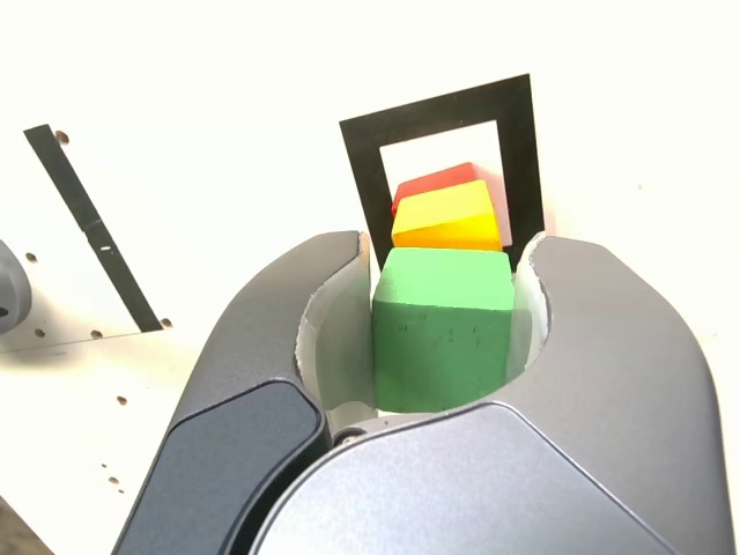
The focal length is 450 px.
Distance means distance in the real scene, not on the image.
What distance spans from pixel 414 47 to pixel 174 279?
0.210 meters

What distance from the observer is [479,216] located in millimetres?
167

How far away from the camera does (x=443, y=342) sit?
11.2cm

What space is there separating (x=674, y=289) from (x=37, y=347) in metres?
0.456

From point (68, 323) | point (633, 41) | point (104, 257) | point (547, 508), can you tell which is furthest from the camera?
point (68, 323)

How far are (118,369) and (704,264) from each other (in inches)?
16.05

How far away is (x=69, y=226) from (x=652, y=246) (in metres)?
0.359

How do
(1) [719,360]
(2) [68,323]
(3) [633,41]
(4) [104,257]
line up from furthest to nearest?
1. (2) [68,323]
2. (4) [104,257]
3. (1) [719,360]
4. (3) [633,41]

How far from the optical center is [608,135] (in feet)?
0.732

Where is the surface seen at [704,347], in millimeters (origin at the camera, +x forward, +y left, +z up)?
(270, -205, -42)

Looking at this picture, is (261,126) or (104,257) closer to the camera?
(261,126)

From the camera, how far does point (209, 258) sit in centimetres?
29.4

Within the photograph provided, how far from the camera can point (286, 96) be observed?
0.780 feet

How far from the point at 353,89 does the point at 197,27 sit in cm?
8.6

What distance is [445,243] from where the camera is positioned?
0.171 m

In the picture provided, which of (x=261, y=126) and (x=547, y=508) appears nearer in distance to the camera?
(x=547, y=508)

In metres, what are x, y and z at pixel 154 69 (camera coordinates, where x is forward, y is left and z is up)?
(0.242, 0.115, 0.112)

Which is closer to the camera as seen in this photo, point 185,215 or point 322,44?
point 322,44

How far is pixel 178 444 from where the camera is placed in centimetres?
6.7

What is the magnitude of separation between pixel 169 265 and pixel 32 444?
27.9 centimetres

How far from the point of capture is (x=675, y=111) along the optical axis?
21.3 centimetres

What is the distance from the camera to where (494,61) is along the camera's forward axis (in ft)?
0.707

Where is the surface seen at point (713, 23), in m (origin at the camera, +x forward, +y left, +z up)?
(0.196, -0.152, 0.111)
